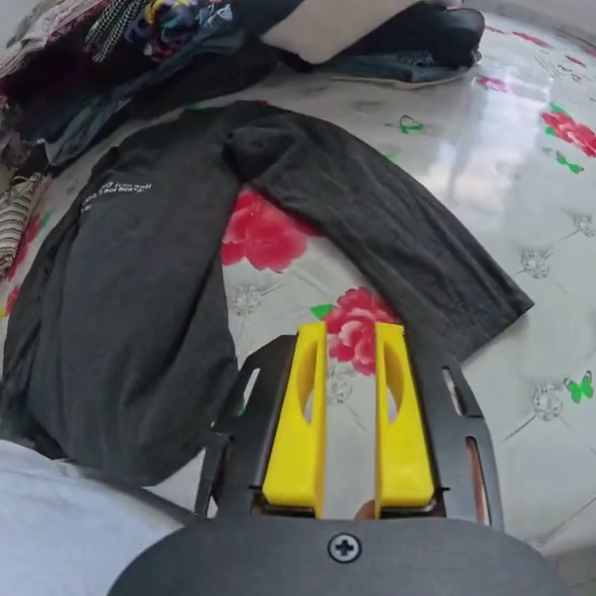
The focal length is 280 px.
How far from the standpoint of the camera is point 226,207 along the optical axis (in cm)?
43.0

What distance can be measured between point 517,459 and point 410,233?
29.9 cm

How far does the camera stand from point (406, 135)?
43.5 cm

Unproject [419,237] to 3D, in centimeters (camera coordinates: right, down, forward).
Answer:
(15.5, -8.0, 33.5)

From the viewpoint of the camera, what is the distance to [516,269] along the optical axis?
0.291m

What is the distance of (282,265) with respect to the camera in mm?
368

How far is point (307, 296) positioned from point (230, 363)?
0.401 ft

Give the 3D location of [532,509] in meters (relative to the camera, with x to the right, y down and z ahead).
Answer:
(0.249, 0.221, 0.171)

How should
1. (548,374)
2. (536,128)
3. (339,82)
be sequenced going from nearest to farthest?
(548,374), (536,128), (339,82)

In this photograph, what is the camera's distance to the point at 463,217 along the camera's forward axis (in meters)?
0.339

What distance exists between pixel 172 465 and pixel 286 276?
0.914 feet

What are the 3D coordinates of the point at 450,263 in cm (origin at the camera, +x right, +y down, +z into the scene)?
(18.8, -4.6, 31.3)

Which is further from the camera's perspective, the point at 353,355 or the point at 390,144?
the point at 390,144

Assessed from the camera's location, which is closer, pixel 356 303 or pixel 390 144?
pixel 356 303

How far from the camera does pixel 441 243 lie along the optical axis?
32.7 centimetres

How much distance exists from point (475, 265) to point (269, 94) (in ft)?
2.098

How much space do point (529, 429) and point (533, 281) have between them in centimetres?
18.7

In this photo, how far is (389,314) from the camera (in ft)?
1.001

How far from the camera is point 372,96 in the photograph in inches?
20.29

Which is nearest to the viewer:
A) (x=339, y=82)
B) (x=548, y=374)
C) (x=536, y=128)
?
(x=548, y=374)

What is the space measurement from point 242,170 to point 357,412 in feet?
1.363

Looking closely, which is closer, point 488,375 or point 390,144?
point 488,375

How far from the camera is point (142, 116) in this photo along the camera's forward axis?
0.758 m
